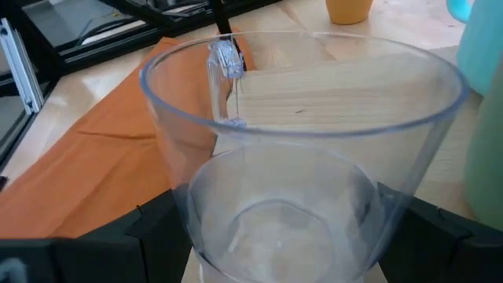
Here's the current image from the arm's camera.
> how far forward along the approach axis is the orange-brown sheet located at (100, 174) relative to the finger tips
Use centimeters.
11.5 centimeters
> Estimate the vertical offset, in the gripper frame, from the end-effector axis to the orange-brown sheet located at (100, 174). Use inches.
2.1 inches down
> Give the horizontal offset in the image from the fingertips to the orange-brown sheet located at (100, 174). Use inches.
6.0 inches left
